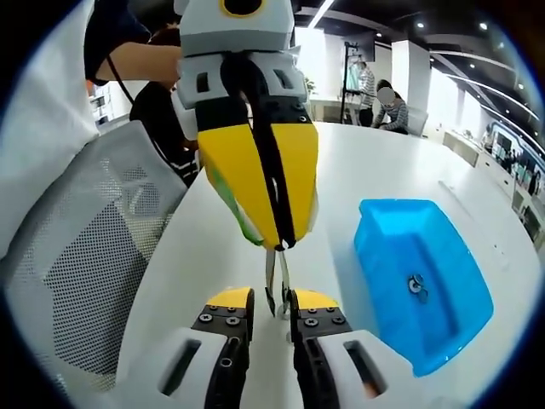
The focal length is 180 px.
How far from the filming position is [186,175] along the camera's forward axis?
68.0 cm

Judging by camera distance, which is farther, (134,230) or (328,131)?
(328,131)

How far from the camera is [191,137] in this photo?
0.265ft

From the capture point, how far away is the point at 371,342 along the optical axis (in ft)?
0.149

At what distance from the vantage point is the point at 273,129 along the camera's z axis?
70mm

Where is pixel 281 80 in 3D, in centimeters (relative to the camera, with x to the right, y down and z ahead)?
(0.4, -7.3, 8.4)

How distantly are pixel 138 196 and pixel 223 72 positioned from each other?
0.717 ft

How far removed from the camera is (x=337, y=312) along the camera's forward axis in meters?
0.075

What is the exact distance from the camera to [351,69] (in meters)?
1.284

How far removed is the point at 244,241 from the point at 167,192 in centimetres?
16.6

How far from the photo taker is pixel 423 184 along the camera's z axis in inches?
11.54

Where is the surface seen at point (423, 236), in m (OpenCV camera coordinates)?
(0.196, 0.037, 0.173)

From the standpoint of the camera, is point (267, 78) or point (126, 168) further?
point (126, 168)

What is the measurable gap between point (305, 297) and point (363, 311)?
0.082m

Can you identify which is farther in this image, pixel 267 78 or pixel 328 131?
pixel 328 131

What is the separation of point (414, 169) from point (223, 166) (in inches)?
19.01

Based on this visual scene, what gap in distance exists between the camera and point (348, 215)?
8.91 inches

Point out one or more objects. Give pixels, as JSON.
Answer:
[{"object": "thin metal tweezers", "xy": [270, 276]}]
